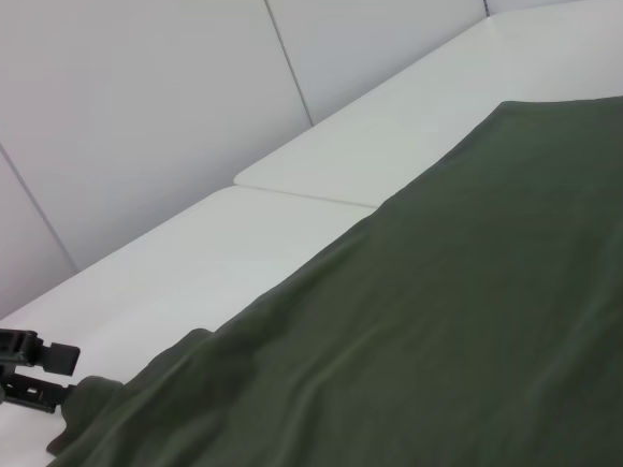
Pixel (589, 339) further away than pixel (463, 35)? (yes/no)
No.

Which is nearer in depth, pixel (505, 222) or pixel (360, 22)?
Pixel (505, 222).

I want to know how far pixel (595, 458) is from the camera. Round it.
Approximately 0.30 metres.

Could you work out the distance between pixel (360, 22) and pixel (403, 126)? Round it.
Approximately 0.27 metres.

